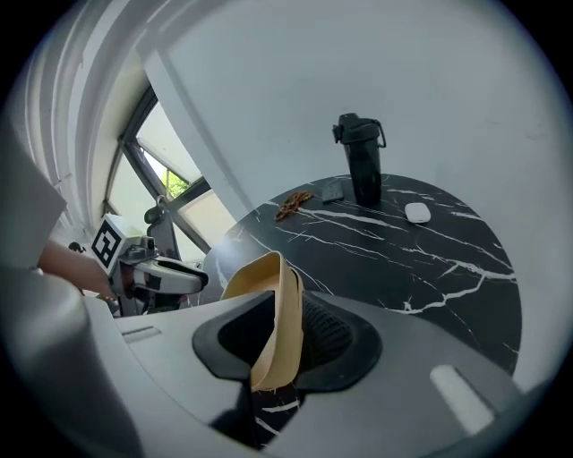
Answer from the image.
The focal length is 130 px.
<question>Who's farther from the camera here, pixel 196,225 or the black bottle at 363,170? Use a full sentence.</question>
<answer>Measured from the camera, the farther of pixel 196,225 and the black bottle at 363,170 is pixel 196,225.</answer>
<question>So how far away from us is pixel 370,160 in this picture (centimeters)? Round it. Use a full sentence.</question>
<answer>In camera coordinates, pixel 370,160 has a depth of 25 cm.</answer>
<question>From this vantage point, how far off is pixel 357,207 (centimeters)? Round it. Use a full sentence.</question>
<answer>From the lens, pixel 357,207 is about 33 cm away.</answer>
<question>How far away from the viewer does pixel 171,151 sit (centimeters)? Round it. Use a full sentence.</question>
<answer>The distance between the lens and pixel 171,151 is 94 cm.</answer>
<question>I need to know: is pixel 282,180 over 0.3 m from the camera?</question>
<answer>Yes</answer>
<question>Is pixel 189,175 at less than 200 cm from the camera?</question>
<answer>Yes</answer>
